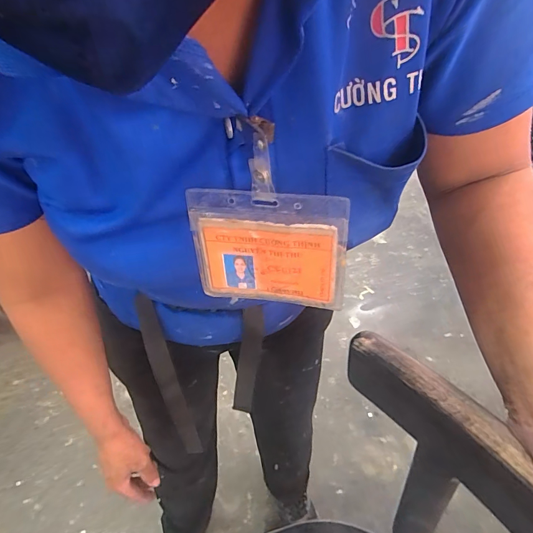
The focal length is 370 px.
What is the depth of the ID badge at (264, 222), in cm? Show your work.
Opposite edges: (267, 120), (267, 300)
Actual size ≈ 11.4 cm
Size in pixels = 300 - 120 = 180 px
Distance = focal length * actual size / size in pixels = 370 * 11.4 / 180 = 23.4 cm
